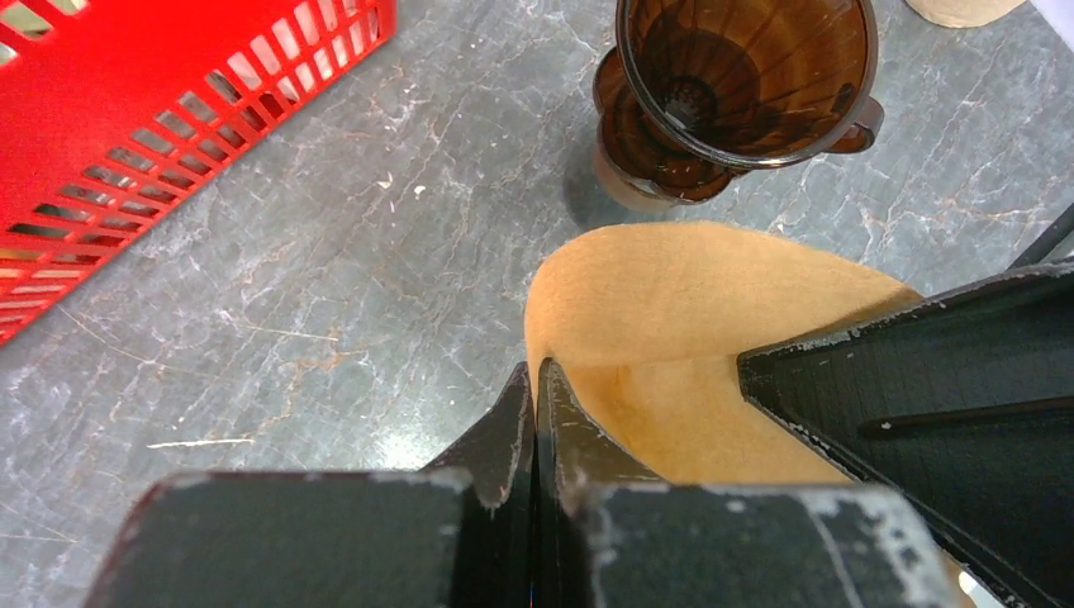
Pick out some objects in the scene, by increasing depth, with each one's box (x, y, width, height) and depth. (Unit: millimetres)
- red plastic basket: [0, 0, 395, 345]; 256 mm
- brown coffee dripper: [594, 0, 290, 212]; 281 mm

